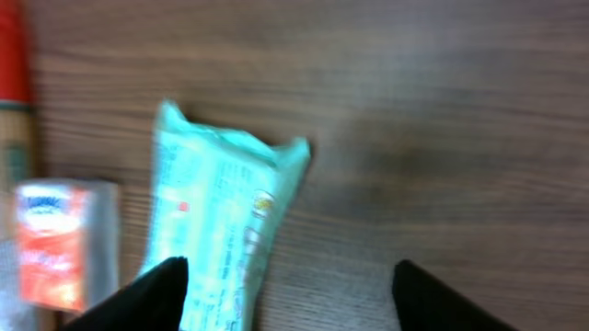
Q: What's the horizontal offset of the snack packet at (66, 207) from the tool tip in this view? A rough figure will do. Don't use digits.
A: Left: twelve centimetres.
